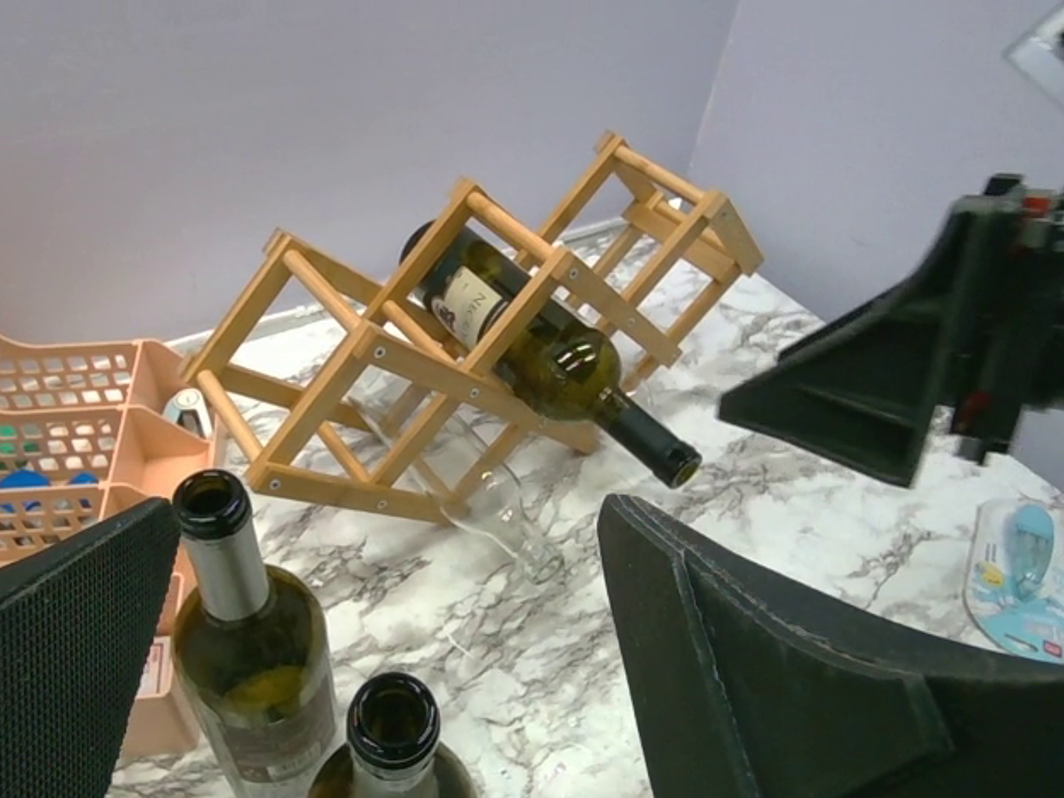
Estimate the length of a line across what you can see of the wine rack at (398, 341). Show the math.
Actual size: about 39.5 cm
Edges: (231, 437), (728, 200)
Apparent size = sqrt((728 - 231)^2 + (437 - 200)^2) = 551 px
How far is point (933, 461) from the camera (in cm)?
69.1
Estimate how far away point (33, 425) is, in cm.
60.4
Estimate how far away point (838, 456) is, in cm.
28.6
